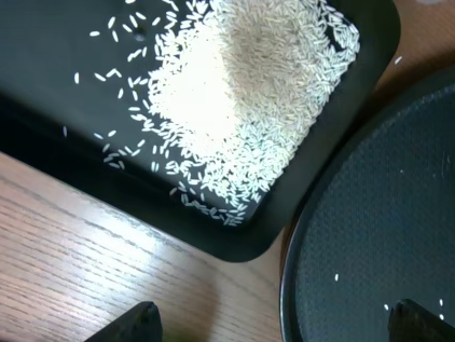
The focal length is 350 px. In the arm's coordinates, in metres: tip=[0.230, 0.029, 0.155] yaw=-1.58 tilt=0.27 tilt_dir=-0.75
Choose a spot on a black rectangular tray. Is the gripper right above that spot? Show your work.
Black rectangular tray: pixel (11, 48)
Spot straight below the gripper: (232, 184)
Offset right in the picture ≈ -0.129 m
Offset up in the picture ≈ 0.089 m
Picture right, in the arm's axes = (cos(yaw), sin(yaw)) = (cos(-1.58), sin(-1.58)) = (-0.009, -1.000)
Picture up, in the arm's axes = (-sin(yaw), cos(yaw)) = (1.000, -0.009)
Move = offset right × picture right + offset up × picture up = -0.129 × (-0.009, -1.000) + 0.089 × (1.000, -0.009) = (0.090, 0.128) m
New position = tip + move = (0.230, 0.029) + (0.090, 0.128) = (0.320, 0.157) m
Distance to move = √(0.090² + 0.128²) = 0.156 m
Lined up (within 0.02 m)? 0.156 ≥ 0.02, so no
